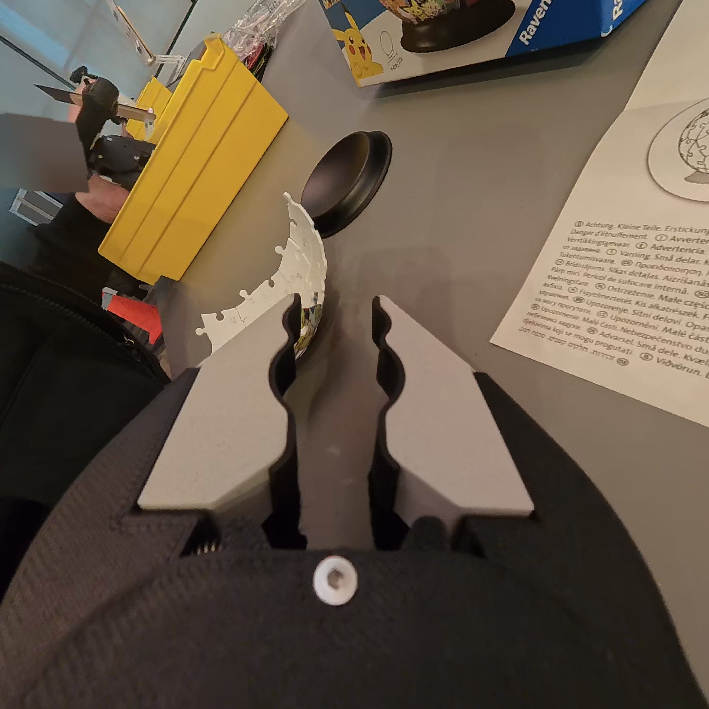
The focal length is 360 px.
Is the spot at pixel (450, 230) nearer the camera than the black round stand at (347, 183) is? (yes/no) yes
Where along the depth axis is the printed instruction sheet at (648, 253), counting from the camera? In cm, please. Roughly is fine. 12 cm.
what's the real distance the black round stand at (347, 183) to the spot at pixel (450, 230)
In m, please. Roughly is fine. Somewhere around 0.10 m.
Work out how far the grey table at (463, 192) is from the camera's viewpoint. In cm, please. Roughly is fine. It's roughly 19 cm from the lens.
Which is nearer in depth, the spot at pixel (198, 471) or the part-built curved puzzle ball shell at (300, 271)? Closer: the spot at pixel (198, 471)
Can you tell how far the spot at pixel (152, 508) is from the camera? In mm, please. 62 mm from the camera.
